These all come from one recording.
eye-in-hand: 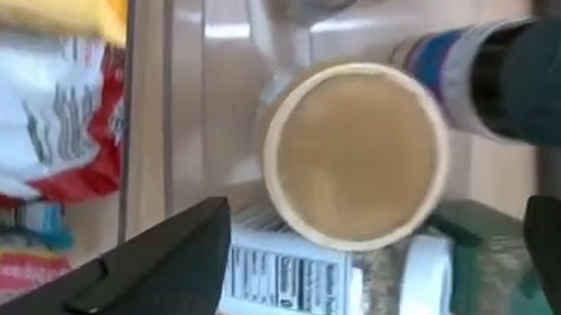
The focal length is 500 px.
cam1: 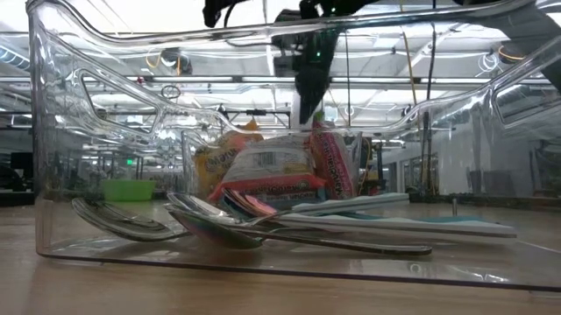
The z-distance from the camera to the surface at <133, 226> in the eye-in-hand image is 25.9 centimetres.
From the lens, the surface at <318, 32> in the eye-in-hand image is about 25.5 centimetres away.
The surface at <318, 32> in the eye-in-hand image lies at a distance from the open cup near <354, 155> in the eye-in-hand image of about 12.4 centimetres.
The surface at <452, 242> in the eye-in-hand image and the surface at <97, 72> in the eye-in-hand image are 16.0 centimetres apart.
